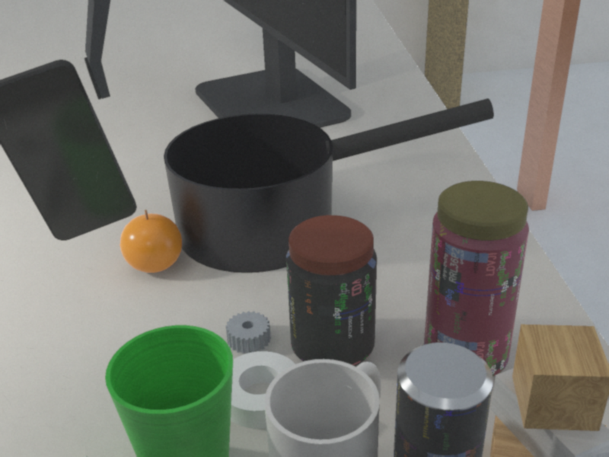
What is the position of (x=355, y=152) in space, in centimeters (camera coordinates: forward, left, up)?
(75.4, -5.2, 7.7)

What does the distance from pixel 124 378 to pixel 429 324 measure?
24.1 centimetres

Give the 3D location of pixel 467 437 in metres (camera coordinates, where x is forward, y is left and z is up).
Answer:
(0.411, -0.091, -0.116)

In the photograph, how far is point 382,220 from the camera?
801 millimetres

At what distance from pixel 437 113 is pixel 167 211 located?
315 millimetres

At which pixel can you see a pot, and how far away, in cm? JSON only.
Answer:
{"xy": [265, 160], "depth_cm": 84.2}

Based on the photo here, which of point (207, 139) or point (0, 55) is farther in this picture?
point (0, 55)

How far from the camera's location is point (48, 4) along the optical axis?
155.5 cm

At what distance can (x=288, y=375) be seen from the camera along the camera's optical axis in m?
0.465

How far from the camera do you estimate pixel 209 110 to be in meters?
1.064

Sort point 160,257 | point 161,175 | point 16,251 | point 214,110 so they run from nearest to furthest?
point 160,257, point 16,251, point 161,175, point 214,110

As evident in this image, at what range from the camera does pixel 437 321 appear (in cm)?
57.5

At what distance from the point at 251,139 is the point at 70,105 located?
13.05 inches

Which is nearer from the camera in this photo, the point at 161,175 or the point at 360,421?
the point at 360,421

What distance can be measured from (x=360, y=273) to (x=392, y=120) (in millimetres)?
495

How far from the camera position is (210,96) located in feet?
3.553

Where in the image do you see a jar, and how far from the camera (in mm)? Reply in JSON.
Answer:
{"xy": [476, 269], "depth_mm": 529}

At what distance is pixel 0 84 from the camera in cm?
49.0

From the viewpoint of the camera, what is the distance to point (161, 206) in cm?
84.2
